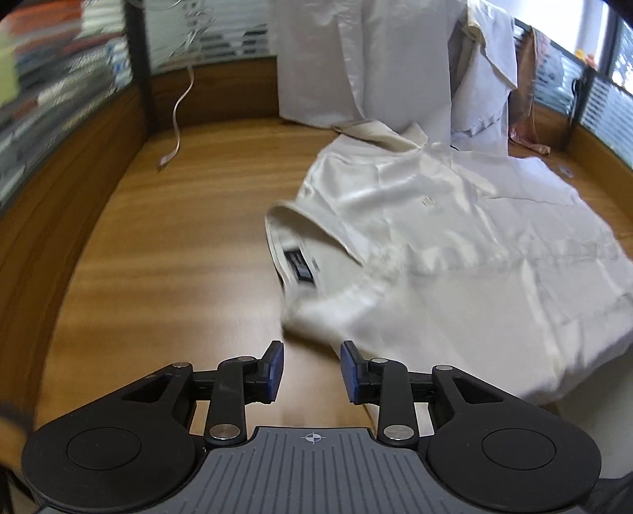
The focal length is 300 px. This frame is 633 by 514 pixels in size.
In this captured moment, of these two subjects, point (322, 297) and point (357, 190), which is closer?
point (322, 297)

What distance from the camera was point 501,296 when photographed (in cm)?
27.6

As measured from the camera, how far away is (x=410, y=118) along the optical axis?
0.47 metres

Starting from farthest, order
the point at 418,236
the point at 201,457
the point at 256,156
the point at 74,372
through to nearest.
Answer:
the point at 256,156
the point at 418,236
the point at 74,372
the point at 201,457

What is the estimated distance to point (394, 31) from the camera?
0.37m

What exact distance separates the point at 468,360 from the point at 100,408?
26.3 cm

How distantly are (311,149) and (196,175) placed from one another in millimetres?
192

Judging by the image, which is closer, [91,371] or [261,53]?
[91,371]

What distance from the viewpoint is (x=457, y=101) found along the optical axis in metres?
0.50

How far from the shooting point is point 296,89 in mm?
485

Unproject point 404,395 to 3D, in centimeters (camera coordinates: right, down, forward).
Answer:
(2.6, 3.5, 7.5)

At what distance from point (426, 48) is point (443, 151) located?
7.73 inches

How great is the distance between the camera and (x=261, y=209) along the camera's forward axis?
356 millimetres

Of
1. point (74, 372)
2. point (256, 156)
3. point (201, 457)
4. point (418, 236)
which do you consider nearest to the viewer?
point (201, 457)

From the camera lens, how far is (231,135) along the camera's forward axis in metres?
0.49

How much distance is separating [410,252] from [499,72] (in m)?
0.56

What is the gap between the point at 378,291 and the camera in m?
0.27

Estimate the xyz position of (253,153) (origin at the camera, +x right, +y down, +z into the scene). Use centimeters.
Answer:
(-9.3, -19.1, 45.0)

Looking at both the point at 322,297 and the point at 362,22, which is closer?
the point at 322,297

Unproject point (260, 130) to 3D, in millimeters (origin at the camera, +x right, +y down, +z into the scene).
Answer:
(-94, -264, 509)

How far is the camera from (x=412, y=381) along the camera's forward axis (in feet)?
0.29

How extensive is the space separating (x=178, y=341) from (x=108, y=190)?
29.9 centimetres

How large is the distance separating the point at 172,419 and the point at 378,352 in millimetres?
191
